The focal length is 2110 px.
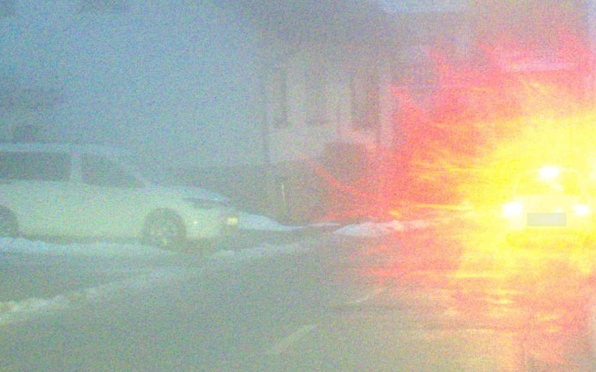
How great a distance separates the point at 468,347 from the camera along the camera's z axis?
1742 centimetres

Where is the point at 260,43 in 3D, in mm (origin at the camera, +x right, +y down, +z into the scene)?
(-834, -3128, 46597)

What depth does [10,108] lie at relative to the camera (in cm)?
4063

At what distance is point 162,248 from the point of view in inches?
1303

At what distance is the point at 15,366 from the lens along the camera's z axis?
51.8ft

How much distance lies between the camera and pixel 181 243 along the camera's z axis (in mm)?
34725

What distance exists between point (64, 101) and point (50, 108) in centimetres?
101

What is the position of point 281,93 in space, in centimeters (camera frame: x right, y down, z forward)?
(-38, -203, 4652)

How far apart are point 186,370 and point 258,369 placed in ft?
1.76

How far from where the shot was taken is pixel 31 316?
20398mm

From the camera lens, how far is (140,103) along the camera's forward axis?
47.3m

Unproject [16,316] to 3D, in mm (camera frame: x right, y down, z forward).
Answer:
(-2684, 1239, 20122)

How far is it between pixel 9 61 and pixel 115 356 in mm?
32128

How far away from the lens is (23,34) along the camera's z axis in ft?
157

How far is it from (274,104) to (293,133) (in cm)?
121

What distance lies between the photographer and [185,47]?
4702 cm

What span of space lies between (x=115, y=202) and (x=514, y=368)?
19.7 metres
